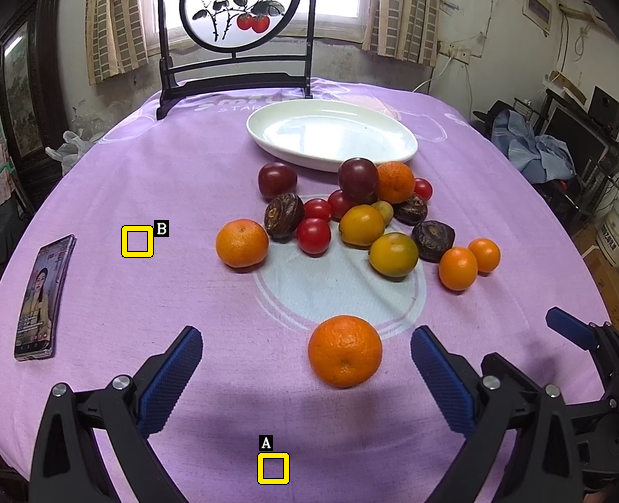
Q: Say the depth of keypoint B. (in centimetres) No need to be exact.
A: 22 centimeters
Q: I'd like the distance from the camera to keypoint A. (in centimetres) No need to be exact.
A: 11 centimeters
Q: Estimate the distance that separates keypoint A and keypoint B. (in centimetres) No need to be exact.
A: 24 centimeters
